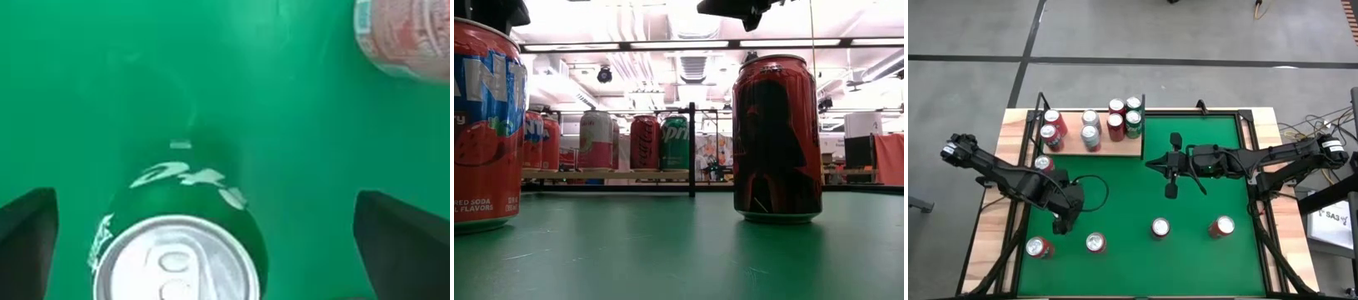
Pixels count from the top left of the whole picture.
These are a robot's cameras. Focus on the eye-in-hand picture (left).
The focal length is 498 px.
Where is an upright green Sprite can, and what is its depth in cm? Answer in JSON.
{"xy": [176, 277], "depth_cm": 15.8}
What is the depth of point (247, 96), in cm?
27.1
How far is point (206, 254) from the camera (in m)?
0.158
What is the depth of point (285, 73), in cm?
26.9
